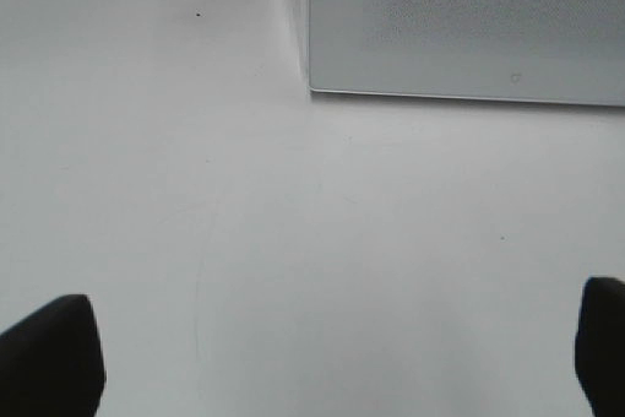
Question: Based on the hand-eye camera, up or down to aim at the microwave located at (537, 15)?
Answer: Up, in the camera frame.

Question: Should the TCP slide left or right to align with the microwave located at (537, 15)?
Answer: The microwave located at (537, 15)? right.

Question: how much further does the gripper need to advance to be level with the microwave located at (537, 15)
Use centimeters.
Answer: 41.3 centimeters in the pointing direction.

